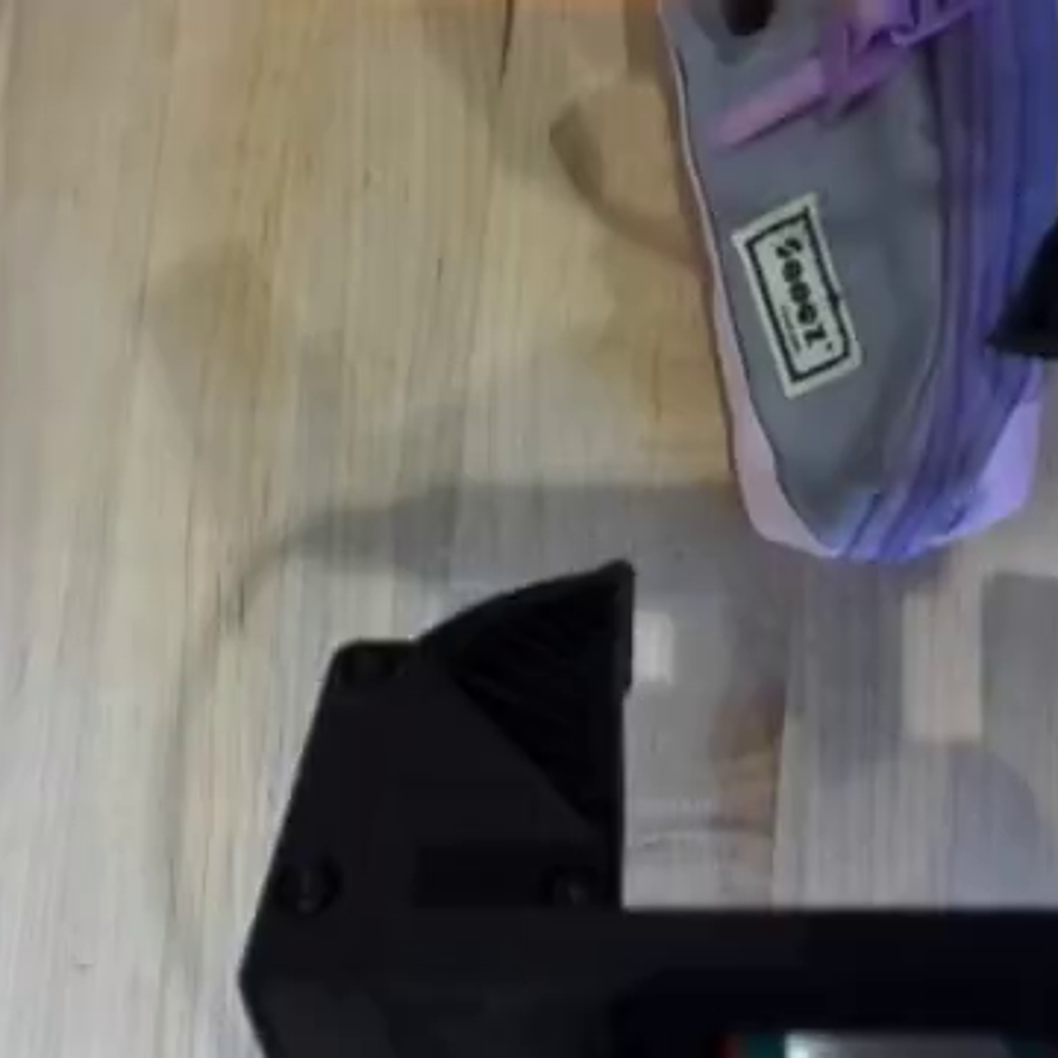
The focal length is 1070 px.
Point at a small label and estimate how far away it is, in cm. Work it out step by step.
Location: (783, 239)
Opposite edges: (772, 213), (828, 381)
Span in pixels = sqrt((828 - 772)**2 + (381 - 213)**2) = 177 px
Actual span ~ 3.9 cm
Distance = focal length * actual span / span in pixels = 1070 * 3.9 / 177 = 23.6 cm
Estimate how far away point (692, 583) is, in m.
0.284
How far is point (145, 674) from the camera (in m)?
0.286
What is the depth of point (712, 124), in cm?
24.4
